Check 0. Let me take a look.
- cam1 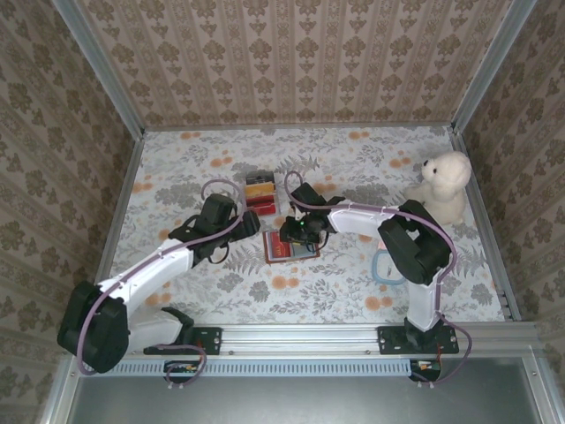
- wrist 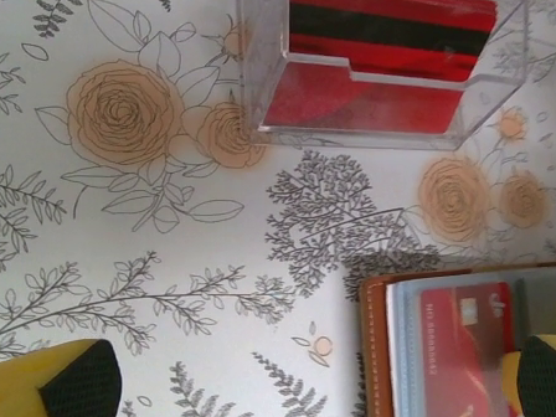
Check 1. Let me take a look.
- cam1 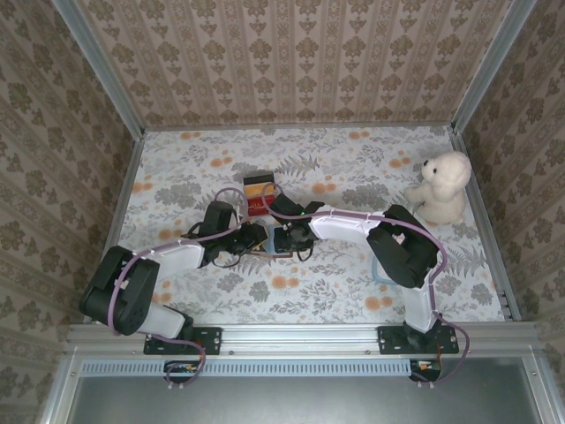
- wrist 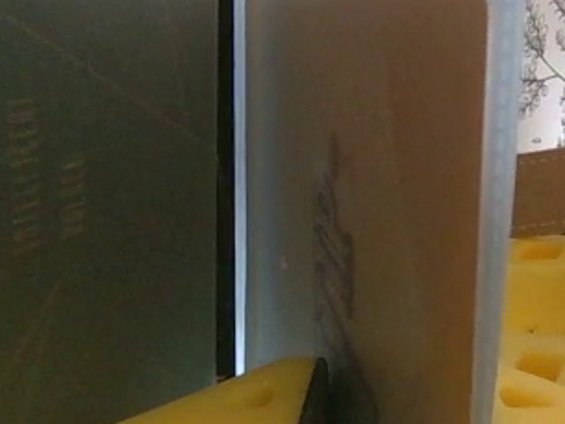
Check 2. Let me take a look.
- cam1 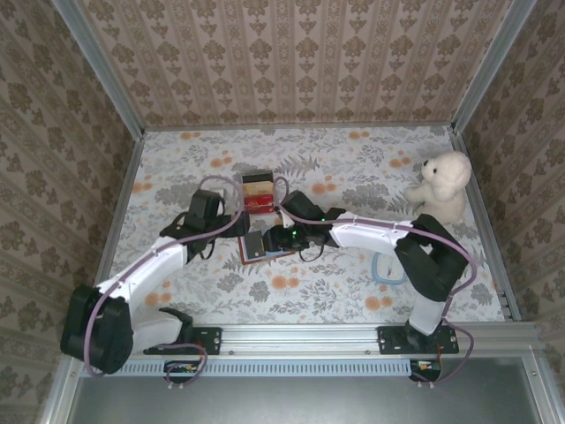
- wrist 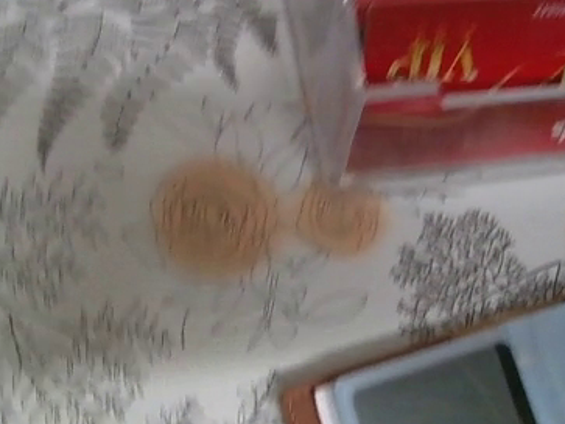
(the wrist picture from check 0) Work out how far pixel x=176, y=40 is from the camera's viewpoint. roughly 7.4 inches
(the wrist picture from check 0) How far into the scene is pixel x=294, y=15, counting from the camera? roughly 6.2 inches
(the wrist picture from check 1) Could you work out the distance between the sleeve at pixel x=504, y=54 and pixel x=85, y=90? roughly 1.7 inches
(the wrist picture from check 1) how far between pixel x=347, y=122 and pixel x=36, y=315 roughly 1.4 inches
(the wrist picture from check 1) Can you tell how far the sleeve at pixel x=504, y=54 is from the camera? roughly 2.2 inches
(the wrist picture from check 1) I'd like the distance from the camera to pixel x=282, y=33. roughly 3.5 inches
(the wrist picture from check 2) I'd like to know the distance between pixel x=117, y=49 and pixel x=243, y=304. roughly 3.7 inches
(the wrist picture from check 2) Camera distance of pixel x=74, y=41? roughly 7.8 inches
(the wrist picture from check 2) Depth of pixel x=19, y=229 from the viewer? roughly 7.2 inches
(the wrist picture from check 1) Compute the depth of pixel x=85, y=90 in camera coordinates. roughly 3.0 inches
